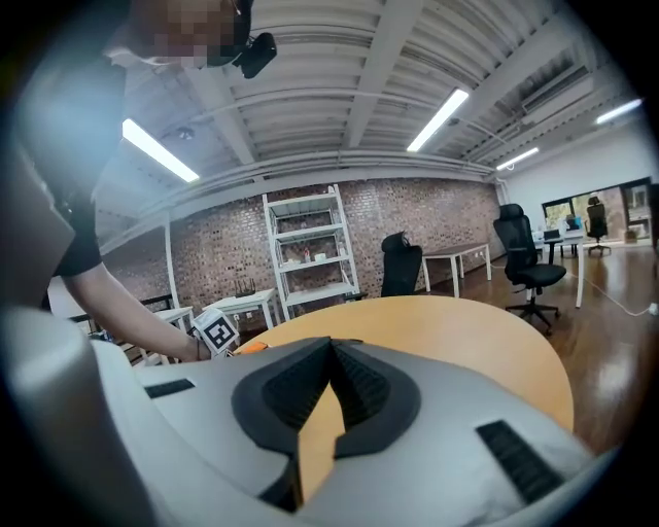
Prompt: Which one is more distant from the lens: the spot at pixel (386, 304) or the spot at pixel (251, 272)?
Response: spot at pixel (251, 272)

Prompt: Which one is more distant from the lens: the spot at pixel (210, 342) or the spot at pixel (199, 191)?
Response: spot at pixel (199, 191)

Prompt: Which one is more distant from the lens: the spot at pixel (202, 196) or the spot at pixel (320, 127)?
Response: spot at pixel (202, 196)

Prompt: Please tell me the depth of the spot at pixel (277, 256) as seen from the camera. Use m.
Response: 2.36

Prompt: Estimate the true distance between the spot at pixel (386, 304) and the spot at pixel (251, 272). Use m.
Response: 2.33

